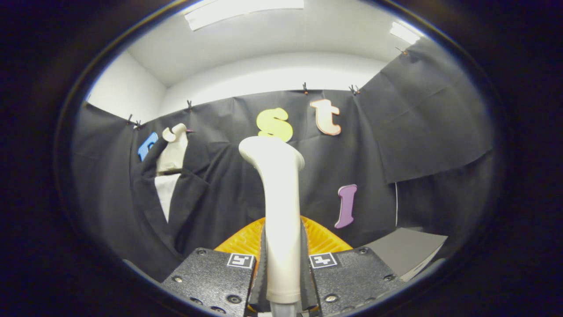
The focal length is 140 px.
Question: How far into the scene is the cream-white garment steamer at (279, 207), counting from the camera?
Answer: about 124 mm

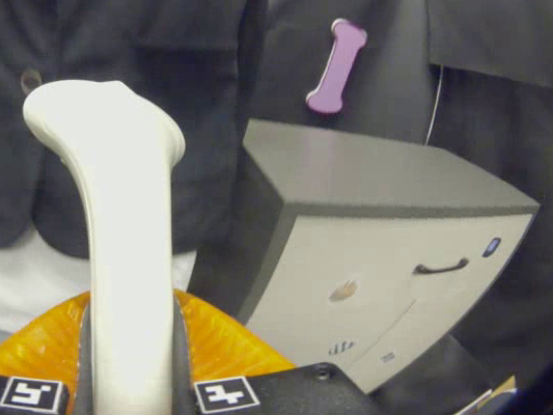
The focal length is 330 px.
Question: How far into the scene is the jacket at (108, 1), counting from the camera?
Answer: about 227 mm

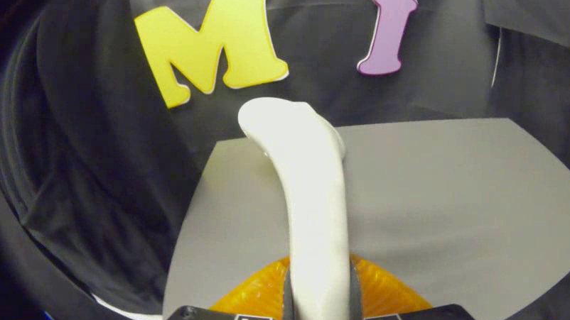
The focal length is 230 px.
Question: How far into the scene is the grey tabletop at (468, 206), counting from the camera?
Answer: about 161 mm

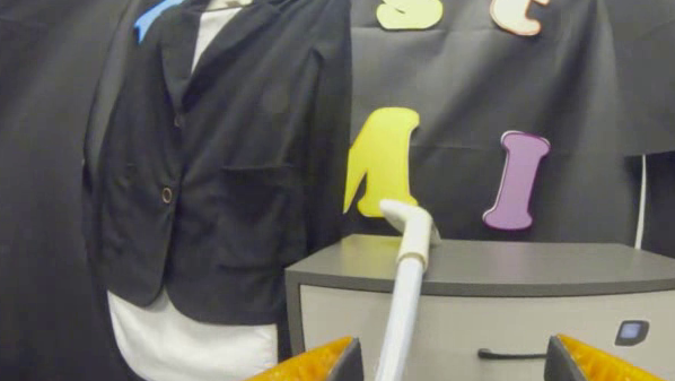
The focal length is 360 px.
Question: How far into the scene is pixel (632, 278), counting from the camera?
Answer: about 296 mm

